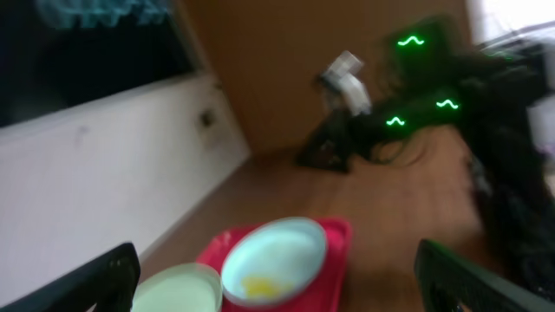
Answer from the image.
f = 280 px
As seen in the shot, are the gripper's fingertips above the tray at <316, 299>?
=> yes
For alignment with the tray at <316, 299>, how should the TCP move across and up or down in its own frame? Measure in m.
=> right by 0.053 metres / down by 0.267 metres
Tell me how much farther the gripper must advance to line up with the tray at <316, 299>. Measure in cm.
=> ~18.5 centimetres
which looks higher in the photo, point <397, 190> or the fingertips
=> point <397, 190>
